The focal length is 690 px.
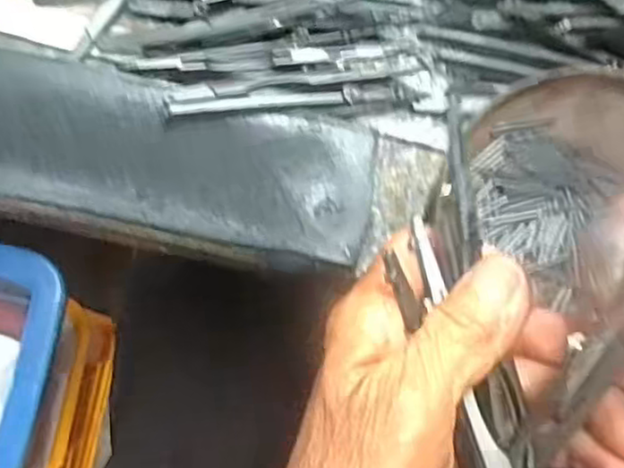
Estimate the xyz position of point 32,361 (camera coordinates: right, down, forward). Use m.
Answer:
(-0.122, 0.056, 0.291)

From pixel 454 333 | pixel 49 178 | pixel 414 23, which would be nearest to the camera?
pixel 454 333

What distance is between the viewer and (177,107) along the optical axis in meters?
0.263

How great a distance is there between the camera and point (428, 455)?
18.8 centimetres

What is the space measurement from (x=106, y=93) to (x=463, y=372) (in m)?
0.165

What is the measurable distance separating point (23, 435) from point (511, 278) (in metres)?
0.204

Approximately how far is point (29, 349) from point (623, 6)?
275 millimetres

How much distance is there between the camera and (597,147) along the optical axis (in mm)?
297

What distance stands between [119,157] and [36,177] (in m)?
0.033

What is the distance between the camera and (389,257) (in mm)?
208

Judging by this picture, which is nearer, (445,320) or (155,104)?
(445,320)

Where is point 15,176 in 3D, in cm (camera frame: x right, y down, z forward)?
(-11.5, -2.2, 25.4)

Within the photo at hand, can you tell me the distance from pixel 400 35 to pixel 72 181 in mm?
155

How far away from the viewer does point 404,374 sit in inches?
7.65

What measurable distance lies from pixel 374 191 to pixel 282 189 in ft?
0.131

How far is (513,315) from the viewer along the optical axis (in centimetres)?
21.0

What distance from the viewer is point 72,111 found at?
0.857 feet

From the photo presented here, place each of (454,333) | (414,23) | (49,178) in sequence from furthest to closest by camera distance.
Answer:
(414,23) > (49,178) > (454,333)

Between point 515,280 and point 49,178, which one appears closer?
point 515,280

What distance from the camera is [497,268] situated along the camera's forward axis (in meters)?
0.212

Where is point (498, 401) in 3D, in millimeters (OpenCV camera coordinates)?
(52, 48, 222)

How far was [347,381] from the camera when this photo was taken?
196mm

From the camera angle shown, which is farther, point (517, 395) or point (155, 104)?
point (155, 104)
